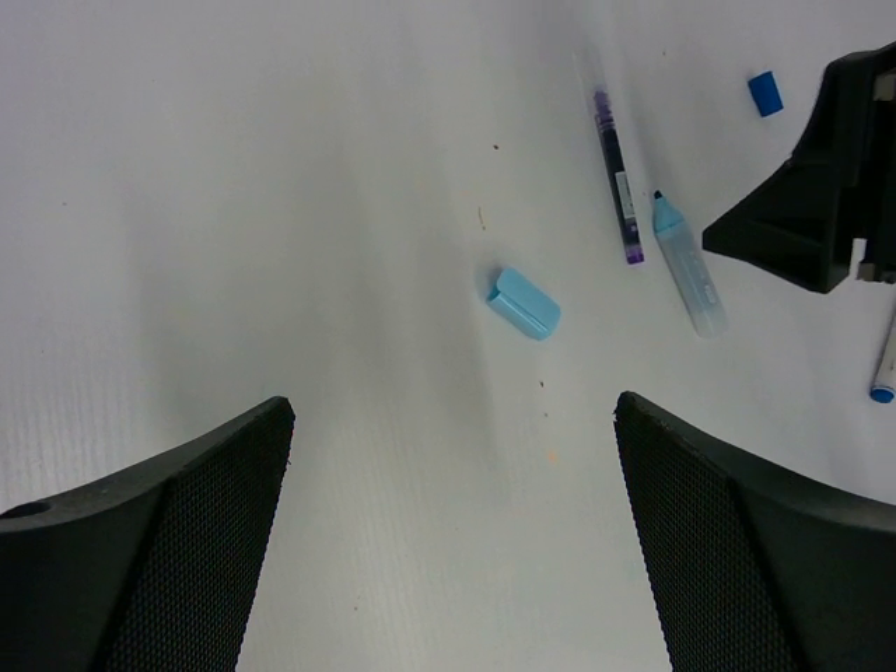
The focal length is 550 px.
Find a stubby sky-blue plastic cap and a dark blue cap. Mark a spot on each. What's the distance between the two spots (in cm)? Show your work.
Stubby sky-blue plastic cap: at (514, 297), depth ≈ 28.9 cm
Dark blue cap: at (763, 87), depth ≈ 42.2 cm
Offset in the image plane ≈ 27.2 cm
Depth offset = 42.2 - 28.9 = 13.3 cm
Total distance = √(offset in the image plane² + depth offset²) = √(27.2² + 13.3²) = 30.3 cm
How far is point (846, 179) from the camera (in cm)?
22.6
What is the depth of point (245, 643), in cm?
22.7
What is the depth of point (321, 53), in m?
0.273
